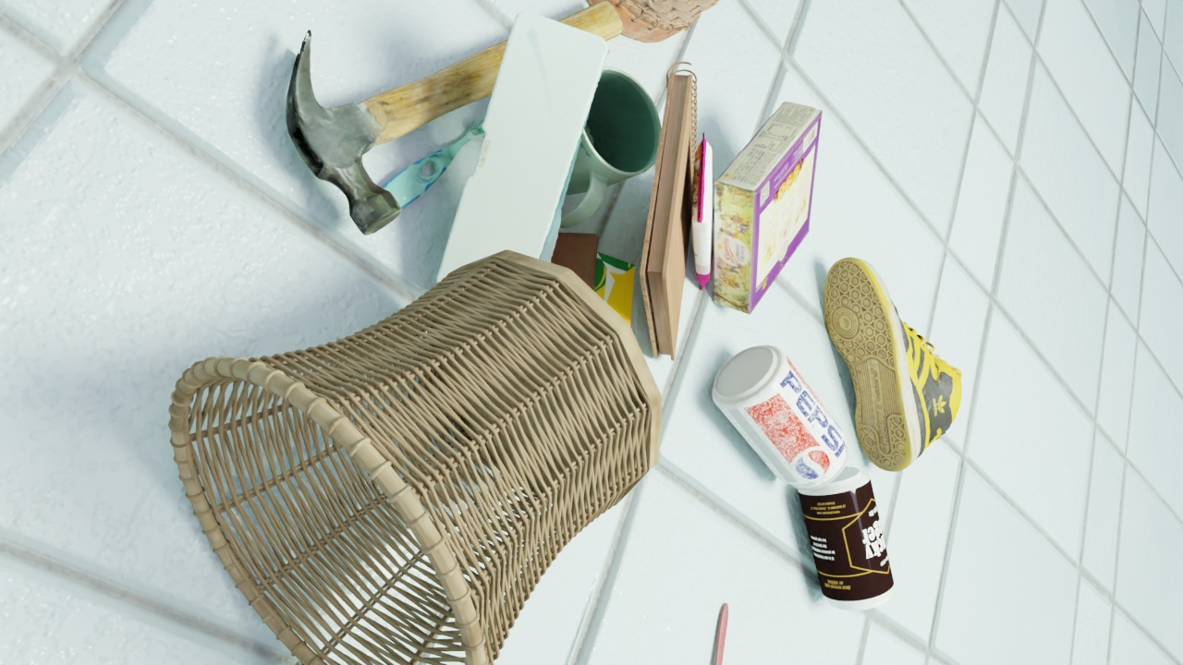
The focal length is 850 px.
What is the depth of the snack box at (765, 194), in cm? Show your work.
Edges: (773, 113), (751, 312)
Physical span ≈ 18.9 cm
Span in the image = √((773 − 751)² + (312 − 113)²) = 200 px
Depth = focal length × physical span ÷ span in the image = 850 × 18.9 ÷ 200 = 80.3 cm
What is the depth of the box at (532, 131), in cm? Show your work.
Edges: (522, 13), (443, 279)
Physical span ≈ 19.3 cm
Span in the image = √((522 − 443)² + (279 − 13)²) = 277 px
Depth = focal length × physical span ÷ span in the image = 850 × 19.3 ÷ 277 = 59.2 cm
